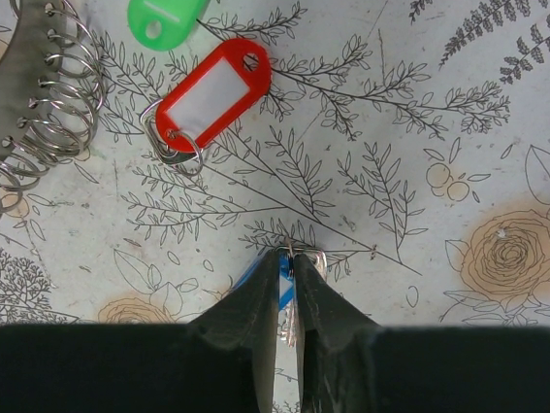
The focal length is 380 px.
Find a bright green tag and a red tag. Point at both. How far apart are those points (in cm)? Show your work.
Bright green tag: pixel (162, 12), depth ≈ 11.9 cm
Red tag: pixel (222, 88), depth ≈ 13.3 cm
Offset across the image ≈ 2.6 cm
Depth offset = 13.3 − 11.9 = 1.4 cm
Total distance = √(offset across the image² + depth offset²) = √(2.6² + 1.4²) = 3.0 cm
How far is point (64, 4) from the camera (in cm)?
12.9
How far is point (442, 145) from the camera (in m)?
0.139
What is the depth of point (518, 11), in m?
0.121
